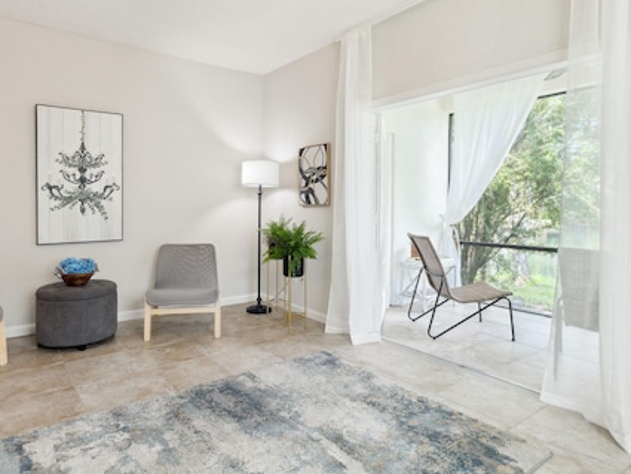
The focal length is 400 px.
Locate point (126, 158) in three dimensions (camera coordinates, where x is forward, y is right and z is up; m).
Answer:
(3.98, -1.97, 0.82)

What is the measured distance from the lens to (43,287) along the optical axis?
3246mm

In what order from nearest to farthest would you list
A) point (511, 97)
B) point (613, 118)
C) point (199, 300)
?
point (613, 118) → point (199, 300) → point (511, 97)

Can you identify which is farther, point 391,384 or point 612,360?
point 391,384

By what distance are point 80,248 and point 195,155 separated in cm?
157

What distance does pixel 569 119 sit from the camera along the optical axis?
2.44 meters

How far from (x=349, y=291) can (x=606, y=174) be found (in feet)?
6.85

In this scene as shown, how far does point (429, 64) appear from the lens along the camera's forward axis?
10.5 feet

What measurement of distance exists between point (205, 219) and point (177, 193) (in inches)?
17.5

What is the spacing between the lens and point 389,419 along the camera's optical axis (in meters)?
2.37

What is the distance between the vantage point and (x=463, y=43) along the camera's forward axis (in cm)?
297

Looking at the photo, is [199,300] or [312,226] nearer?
[199,300]

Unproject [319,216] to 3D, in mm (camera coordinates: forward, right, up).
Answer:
(4318, 25, 234)

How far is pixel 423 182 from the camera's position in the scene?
515cm

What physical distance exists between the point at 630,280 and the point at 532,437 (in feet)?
3.20

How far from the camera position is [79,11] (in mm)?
3123

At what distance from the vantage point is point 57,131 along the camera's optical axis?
352 centimetres

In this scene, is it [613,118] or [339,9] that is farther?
[339,9]

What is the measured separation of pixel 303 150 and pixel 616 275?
2.96m

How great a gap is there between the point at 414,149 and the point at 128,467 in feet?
14.3

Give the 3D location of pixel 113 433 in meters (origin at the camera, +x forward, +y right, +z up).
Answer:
(2.09, -1.08, -1.04)

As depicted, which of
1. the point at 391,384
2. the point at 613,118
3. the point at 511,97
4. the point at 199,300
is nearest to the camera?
the point at 613,118

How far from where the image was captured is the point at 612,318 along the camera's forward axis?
230 centimetres
